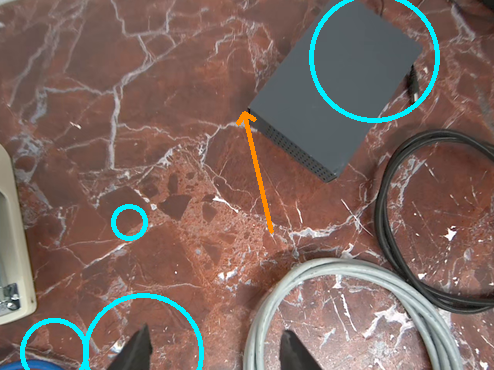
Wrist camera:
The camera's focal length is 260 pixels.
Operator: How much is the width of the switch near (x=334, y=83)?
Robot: 10.3cm
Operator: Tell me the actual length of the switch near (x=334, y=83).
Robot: 16.2cm
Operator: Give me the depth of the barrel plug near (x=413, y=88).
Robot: 27.4cm
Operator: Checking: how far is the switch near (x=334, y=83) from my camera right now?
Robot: 25.0cm
